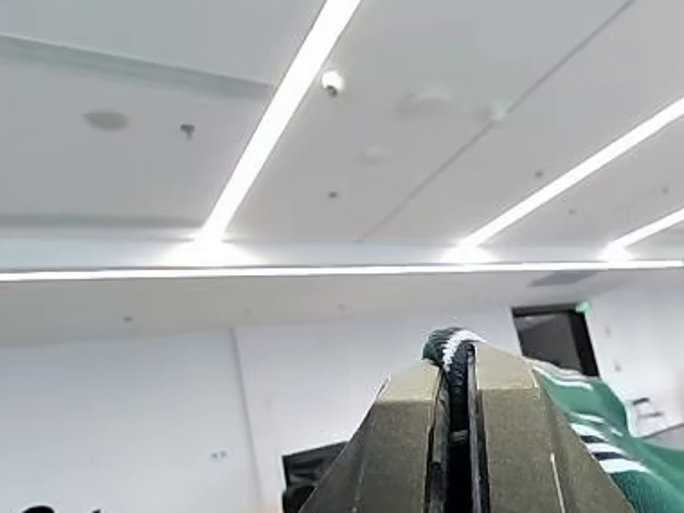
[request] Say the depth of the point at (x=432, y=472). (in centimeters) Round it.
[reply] 6 cm.
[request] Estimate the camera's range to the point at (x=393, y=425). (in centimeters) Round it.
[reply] 7 cm.
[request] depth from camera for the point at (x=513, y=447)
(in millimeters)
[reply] 63 mm.
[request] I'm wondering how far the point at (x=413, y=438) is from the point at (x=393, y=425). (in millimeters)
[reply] 4 mm.
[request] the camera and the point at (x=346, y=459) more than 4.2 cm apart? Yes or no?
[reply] Yes.
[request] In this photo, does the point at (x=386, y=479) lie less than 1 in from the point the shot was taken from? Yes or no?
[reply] No.
